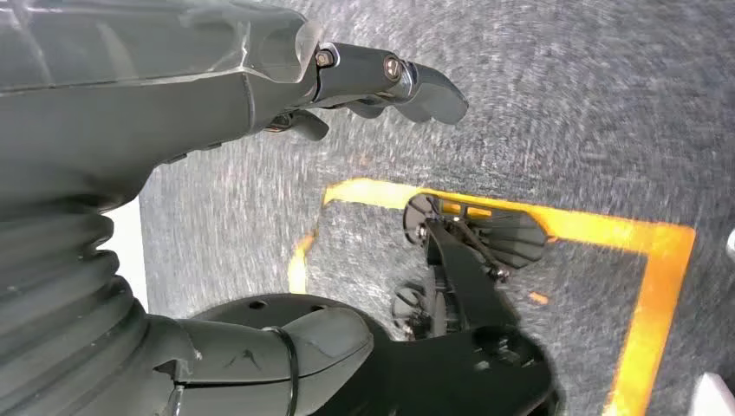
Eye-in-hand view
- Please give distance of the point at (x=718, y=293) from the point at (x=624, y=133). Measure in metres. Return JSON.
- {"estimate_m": 0.229}
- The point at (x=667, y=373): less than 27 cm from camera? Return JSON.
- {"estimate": false}
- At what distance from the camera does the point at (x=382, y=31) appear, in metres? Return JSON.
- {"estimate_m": 0.592}
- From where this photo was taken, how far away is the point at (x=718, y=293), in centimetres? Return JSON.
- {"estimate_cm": 45.8}
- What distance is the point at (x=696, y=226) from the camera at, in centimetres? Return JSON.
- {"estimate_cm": 45.2}
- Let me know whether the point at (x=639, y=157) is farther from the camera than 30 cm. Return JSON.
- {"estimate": true}
